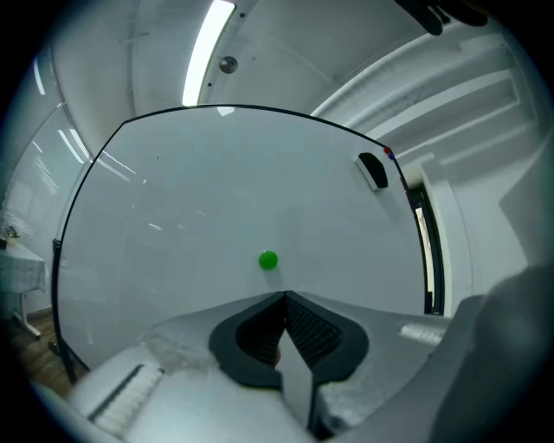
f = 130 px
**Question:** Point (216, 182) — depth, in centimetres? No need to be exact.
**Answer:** 23cm

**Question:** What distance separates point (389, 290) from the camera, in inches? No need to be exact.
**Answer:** 9in

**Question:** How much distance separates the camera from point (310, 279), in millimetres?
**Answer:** 206mm

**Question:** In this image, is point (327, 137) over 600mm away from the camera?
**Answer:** nope

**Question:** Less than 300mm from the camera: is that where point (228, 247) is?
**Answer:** yep

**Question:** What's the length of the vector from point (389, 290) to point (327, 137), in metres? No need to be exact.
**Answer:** 0.44m

